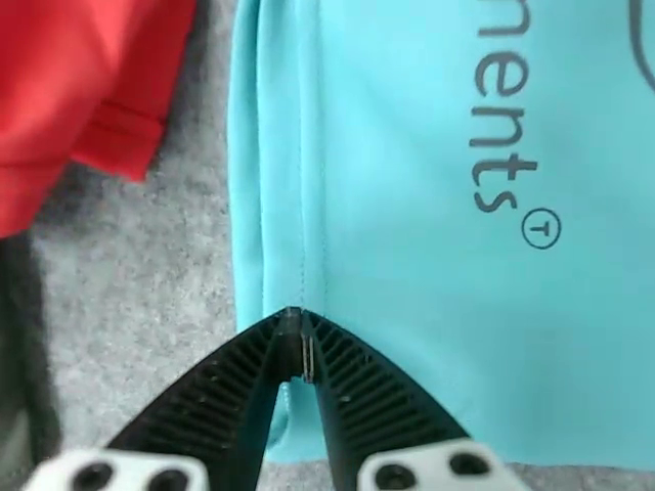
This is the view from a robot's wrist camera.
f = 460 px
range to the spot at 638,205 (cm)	12.8
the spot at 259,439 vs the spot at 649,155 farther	spot at 649,155
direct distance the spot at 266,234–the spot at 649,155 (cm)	10.7
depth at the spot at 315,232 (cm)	13.3
